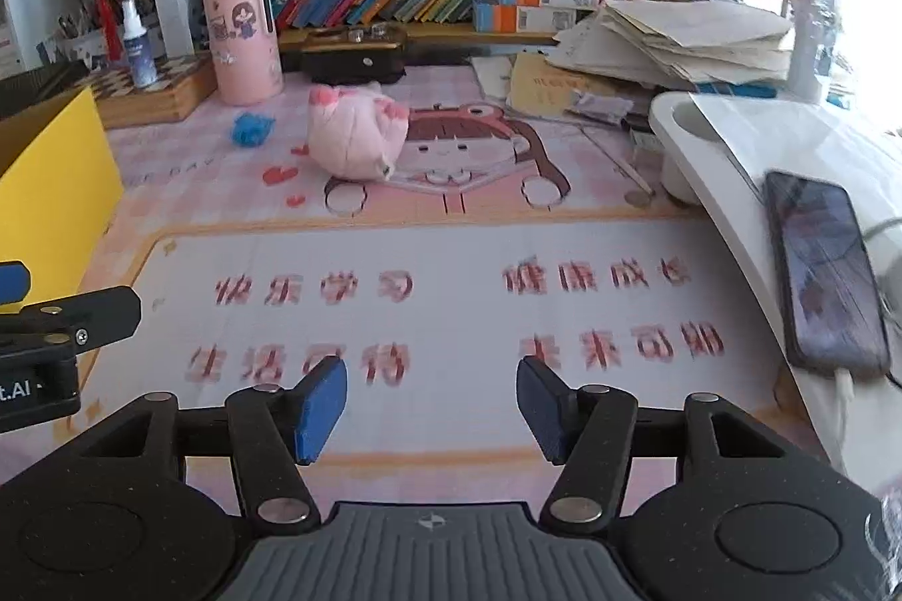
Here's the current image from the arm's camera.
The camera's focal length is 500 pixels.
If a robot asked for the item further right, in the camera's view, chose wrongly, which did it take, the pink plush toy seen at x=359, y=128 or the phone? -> the pink plush toy
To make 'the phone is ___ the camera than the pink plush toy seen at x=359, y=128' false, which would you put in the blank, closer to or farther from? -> farther from
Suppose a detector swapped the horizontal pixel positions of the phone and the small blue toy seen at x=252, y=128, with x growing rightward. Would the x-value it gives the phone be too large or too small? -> too small
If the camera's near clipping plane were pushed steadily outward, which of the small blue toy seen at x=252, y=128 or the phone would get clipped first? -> the phone
